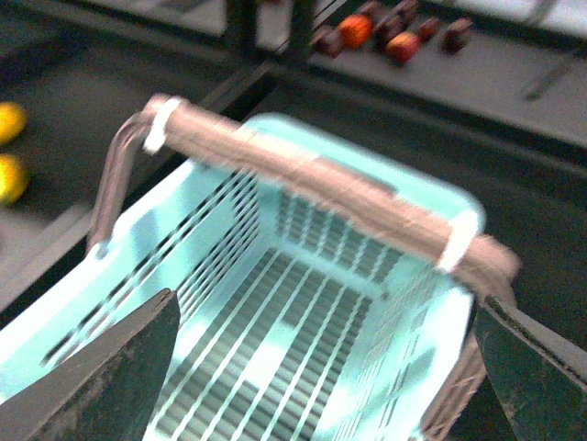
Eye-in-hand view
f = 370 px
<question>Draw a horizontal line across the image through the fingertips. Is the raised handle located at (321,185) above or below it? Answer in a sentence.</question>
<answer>In the image, the raised handle located at (321,185) is above the fingertips.</answer>
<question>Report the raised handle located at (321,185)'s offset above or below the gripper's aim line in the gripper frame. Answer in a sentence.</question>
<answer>For the arm to point straight at the raised handle located at (321,185), its up/down shift in the tool frame is 0.025 m down.</answer>
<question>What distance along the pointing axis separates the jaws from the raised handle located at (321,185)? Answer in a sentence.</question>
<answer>To be level with the raised handle located at (321,185), the gripper must still advance 0.130 m.</answer>
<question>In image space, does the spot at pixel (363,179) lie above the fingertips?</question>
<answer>Yes.</answer>
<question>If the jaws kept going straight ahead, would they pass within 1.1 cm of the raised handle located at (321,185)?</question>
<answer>no</answer>
